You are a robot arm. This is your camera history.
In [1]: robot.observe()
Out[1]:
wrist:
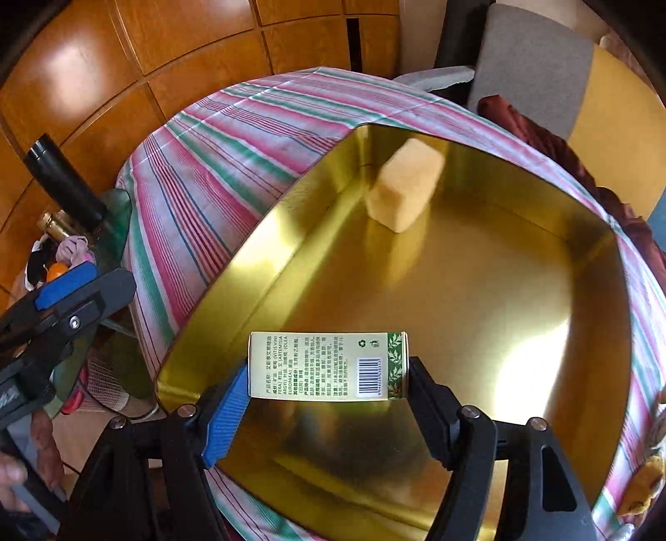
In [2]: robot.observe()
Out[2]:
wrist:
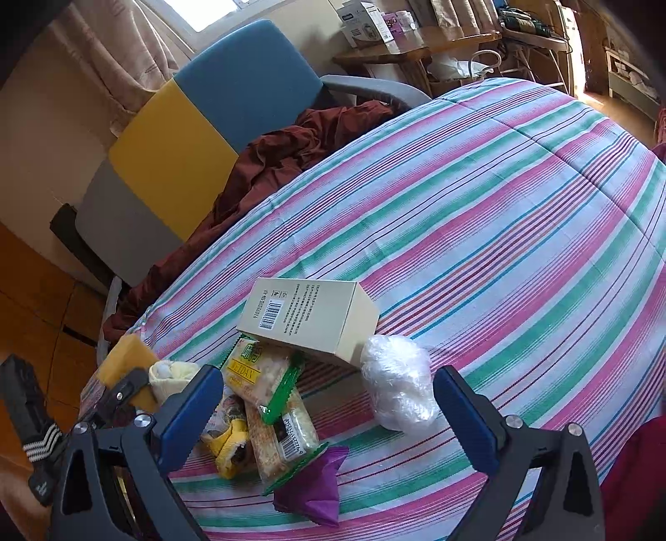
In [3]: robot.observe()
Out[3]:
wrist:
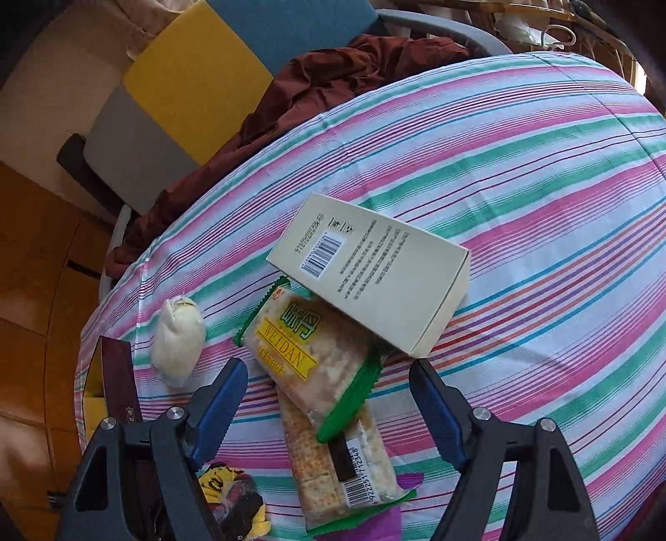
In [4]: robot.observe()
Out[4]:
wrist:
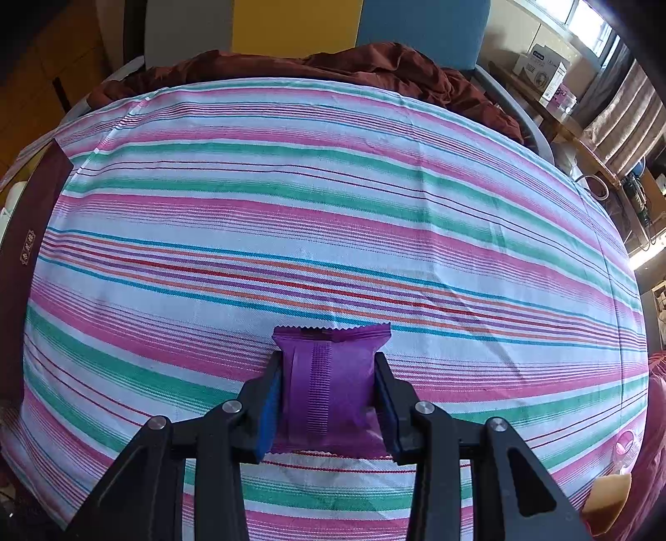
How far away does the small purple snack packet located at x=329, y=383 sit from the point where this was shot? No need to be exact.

Maybe 10 centimeters.

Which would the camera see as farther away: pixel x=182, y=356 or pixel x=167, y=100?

I'd go with pixel x=167, y=100.

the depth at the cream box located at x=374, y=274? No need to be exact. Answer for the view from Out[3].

I'd estimate 11 centimeters.

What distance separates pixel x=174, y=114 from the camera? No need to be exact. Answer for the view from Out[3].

Around 55 centimeters.

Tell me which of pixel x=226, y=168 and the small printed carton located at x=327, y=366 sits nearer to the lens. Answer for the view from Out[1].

That would be the small printed carton located at x=327, y=366.

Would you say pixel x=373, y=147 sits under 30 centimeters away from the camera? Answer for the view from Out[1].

Yes

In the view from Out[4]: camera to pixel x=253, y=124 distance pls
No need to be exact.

Pixel x=253, y=124 sits about 19 centimeters away.

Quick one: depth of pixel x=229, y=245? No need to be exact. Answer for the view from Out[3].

Somewhere near 24 centimeters.

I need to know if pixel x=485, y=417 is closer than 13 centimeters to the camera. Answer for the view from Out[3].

Yes

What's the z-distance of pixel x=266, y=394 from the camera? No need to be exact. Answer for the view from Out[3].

17 centimeters, roughly.

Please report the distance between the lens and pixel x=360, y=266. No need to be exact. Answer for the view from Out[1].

Somewhere near 17 centimeters.

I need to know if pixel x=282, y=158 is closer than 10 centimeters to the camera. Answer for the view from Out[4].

No

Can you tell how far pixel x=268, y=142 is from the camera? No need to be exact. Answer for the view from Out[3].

29 centimeters or so.

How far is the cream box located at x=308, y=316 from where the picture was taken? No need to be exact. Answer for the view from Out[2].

17 centimeters.

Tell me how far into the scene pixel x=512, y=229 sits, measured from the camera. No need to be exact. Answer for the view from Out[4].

Approximately 18 centimeters.

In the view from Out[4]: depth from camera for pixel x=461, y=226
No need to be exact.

Pixel x=461, y=226 sits about 17 centimeters away.

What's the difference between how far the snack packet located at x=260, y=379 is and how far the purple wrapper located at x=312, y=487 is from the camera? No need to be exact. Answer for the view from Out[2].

Roughly 4 centimeters.

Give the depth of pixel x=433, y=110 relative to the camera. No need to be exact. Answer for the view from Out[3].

18 centimeters.

